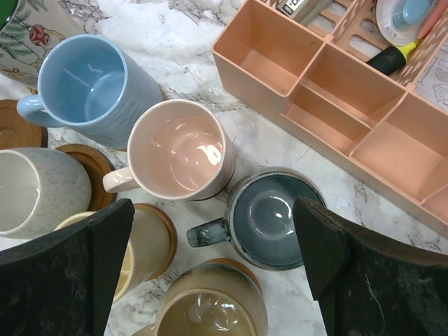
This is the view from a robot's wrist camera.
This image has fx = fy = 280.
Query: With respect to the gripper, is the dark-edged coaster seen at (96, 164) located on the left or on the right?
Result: Left.
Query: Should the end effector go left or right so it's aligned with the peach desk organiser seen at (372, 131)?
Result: Right.
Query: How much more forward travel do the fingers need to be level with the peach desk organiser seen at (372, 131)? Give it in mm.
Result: ~102 mm.
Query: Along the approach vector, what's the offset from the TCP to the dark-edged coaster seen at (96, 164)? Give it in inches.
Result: ~5.4 in.
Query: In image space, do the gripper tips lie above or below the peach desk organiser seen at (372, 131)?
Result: Below.
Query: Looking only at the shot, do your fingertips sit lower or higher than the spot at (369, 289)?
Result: Higher.
